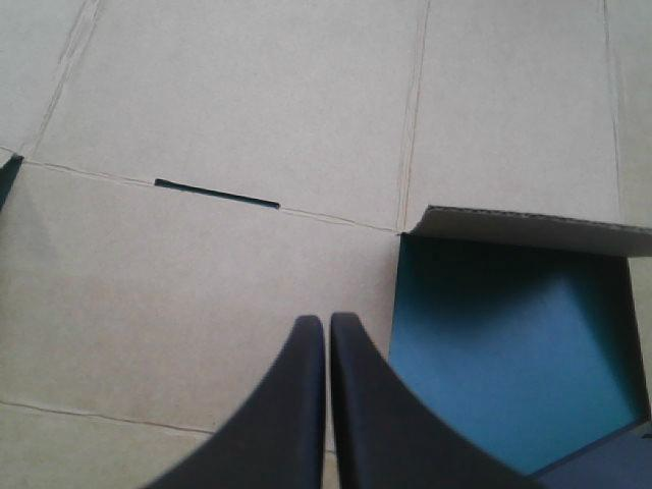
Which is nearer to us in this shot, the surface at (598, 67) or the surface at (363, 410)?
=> the surface at (363, 410)
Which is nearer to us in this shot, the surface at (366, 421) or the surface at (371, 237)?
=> the surface at (366, 421)
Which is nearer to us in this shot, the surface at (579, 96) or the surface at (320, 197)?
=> the surface at (320, 197)
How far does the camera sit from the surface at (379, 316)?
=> 339 mm
